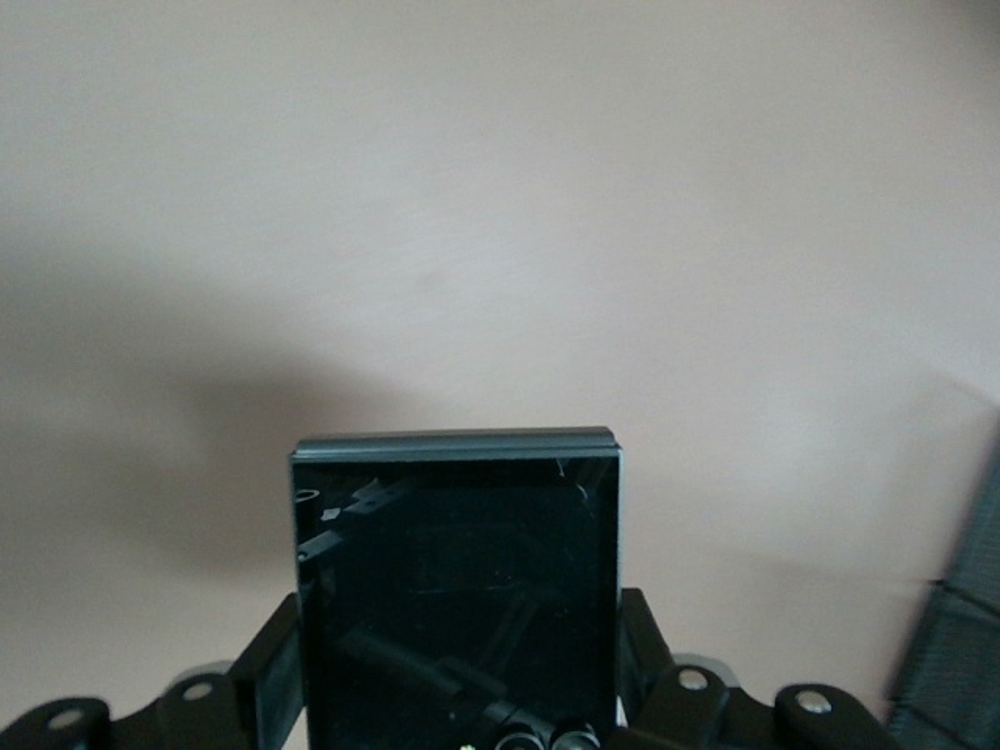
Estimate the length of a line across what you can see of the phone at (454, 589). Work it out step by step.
True span ≈ 7.1 cm
Edge pixels: (299, 589), (619, 589)
Apparent span = 619 - 299 = 320 px
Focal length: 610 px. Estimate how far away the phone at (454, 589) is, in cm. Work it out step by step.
Depth = focal length · true span / apparent span = 610 · 7.1 / 320 = 13.5 cm
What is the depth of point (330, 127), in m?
0.238
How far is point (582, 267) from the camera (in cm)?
28.6
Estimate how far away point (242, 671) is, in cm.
11.8
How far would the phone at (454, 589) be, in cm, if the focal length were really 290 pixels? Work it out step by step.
Depth = focal length · true span / apparent span = 290 · 7.1 / 320 = 6.4 cm
